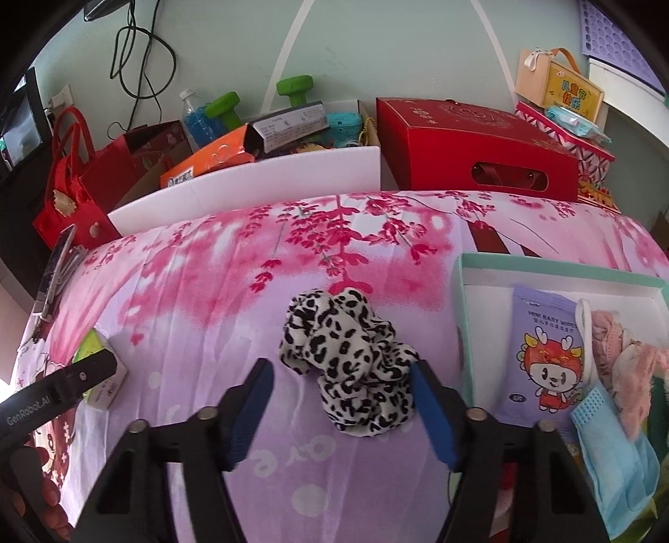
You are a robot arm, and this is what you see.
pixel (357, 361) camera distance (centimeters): 11
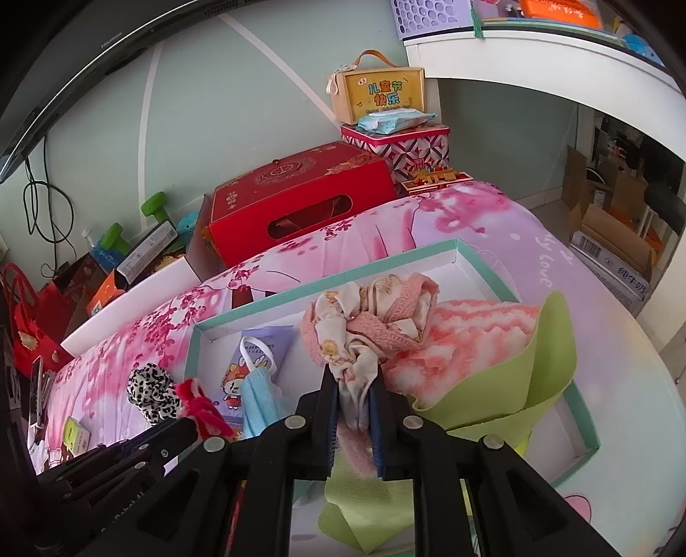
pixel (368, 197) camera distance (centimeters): 45
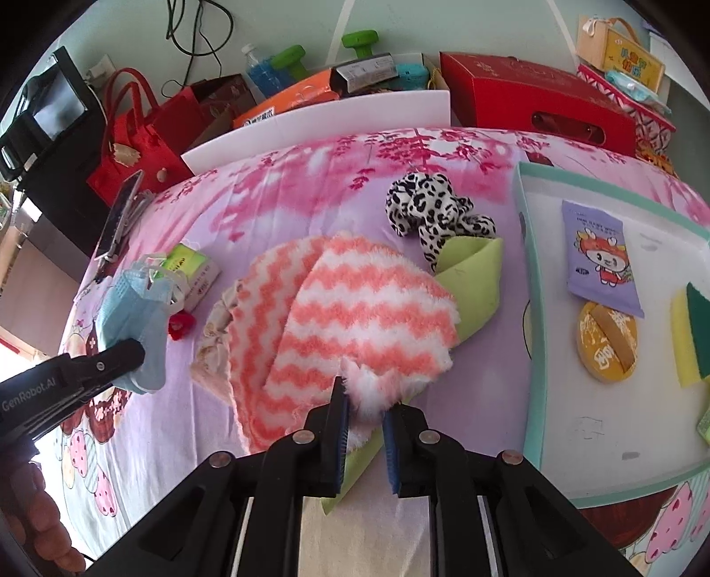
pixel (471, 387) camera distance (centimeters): 14
